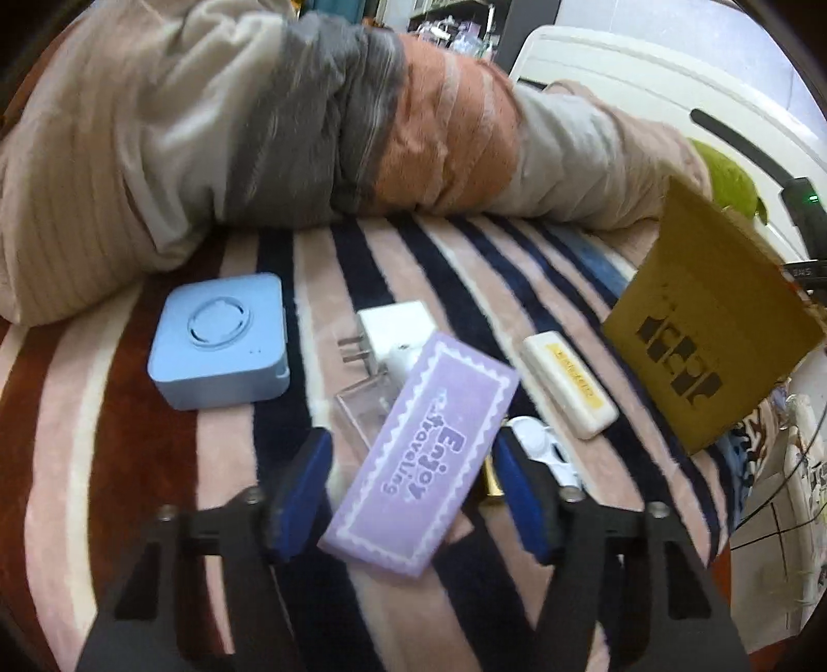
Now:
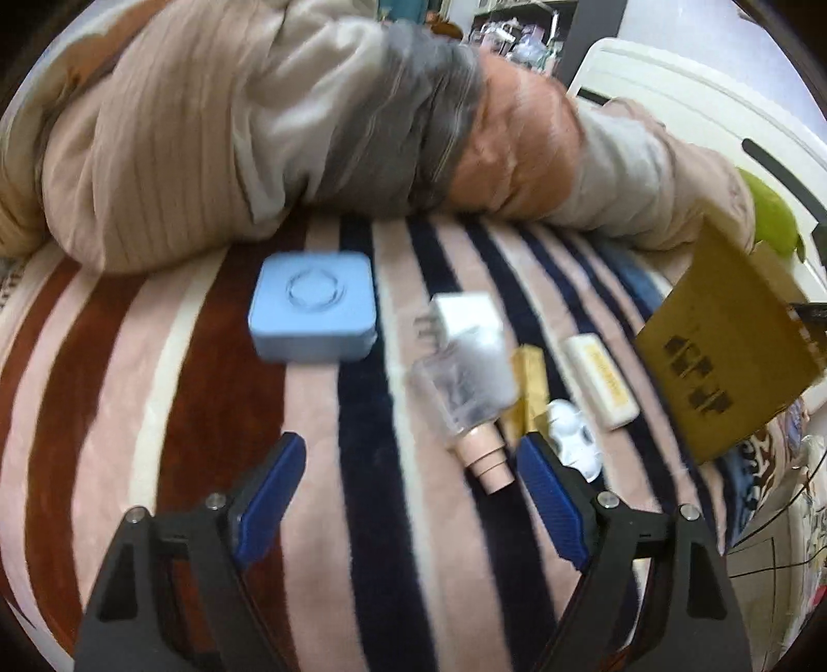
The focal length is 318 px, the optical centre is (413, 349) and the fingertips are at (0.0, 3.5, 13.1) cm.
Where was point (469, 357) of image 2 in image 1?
[401, 380]
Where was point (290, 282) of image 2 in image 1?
[192, 317]
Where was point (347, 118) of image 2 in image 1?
[244, 119]
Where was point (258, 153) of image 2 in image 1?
[151, 174]
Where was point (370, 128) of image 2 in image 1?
[273, 126]
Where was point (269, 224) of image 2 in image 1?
[176, 251]
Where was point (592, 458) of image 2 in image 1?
[570, 478]
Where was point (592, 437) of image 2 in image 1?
[566, 454]
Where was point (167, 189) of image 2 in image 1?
[64, 226]
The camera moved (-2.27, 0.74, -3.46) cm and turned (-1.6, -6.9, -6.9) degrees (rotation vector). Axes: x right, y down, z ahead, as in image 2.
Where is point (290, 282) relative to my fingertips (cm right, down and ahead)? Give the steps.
In image 1: (192, 317)
Lens distortion: too large to triangulate
Estimated depth ≈ 19.9 cm
Right of the camera ≈ -8.3 cm
Down from the camera ≈ -4.5 cm
Offset = (right, down, depth) − fingertips = (-8.3, -4.5, 19.9) − (0.0, 3.5, 13.1) = (-8.3, -8.0, 6.8) cm
Would the fingertips close on that exact spot? no
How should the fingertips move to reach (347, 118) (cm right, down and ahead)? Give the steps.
In image 1: (244, 119)
Lens distortion: too large to triangulate
Estimated depth ≈ 17.7 cm
Right of the camera ≈ -4.6 cm
Down from the camera ≈ -16.3 cm
Offset = (right, down, depth) − fingertips = (-4.6, -16.3, 17.7) − (0.0, 3.5, 13.1) = (-4.6, -19.8, 4.6) cm
Would the fingertips close on that exact spot? no
